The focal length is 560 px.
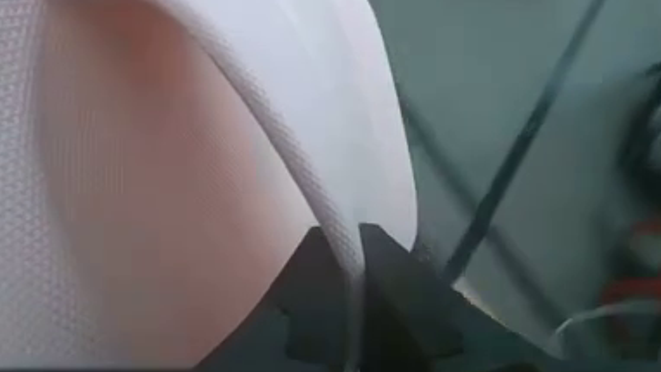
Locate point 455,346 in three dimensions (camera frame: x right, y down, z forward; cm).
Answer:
(1.4, 1.8, 6.5)

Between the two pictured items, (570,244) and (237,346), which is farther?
(570,244)

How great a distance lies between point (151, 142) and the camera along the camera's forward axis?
11.8 cm

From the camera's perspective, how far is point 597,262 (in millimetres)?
2424

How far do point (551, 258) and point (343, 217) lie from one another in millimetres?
2287

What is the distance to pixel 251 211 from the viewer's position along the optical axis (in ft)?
0.407

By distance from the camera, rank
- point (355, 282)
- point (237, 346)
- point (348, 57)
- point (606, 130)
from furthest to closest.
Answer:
point (606, 130)
point (348, 57)
point (355, 282)
point (237, 346)

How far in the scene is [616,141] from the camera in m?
2.787

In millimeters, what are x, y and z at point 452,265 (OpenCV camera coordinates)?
(385, 250, 1846)

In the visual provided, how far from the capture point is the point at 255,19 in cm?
9.5

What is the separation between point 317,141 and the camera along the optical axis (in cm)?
9.9

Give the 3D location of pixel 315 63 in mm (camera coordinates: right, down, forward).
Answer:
(-3, -23, 104)

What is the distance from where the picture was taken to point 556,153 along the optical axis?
2418 mm

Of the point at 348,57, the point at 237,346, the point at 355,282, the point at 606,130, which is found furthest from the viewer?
the point at 606,130

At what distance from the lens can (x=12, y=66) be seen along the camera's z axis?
0.101 metres

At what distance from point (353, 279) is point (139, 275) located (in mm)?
53

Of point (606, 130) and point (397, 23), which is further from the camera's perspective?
point (606, 130)

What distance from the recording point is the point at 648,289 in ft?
7.448

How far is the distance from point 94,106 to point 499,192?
2.083m

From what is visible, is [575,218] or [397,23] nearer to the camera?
[397,23]

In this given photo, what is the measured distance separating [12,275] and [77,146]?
0.091 feet

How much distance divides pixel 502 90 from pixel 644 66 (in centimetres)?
146.6

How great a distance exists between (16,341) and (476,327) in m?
0.082
